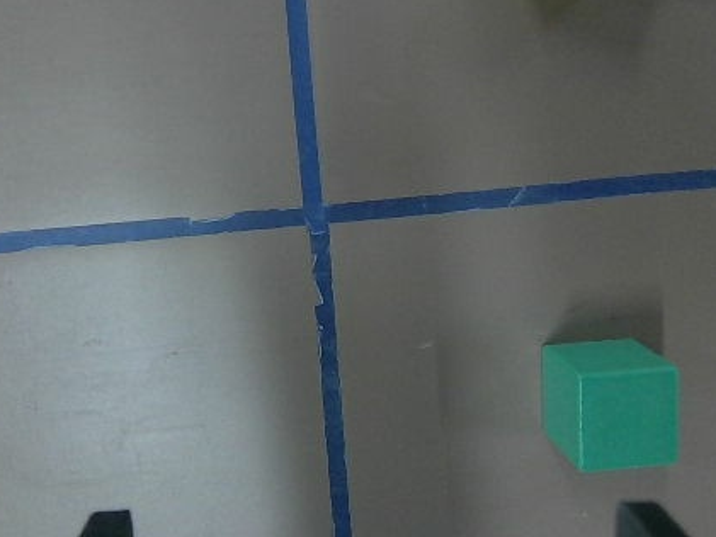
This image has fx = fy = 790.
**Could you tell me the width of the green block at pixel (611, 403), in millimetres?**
64 mm.

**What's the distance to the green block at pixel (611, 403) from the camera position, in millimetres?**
367 mm.

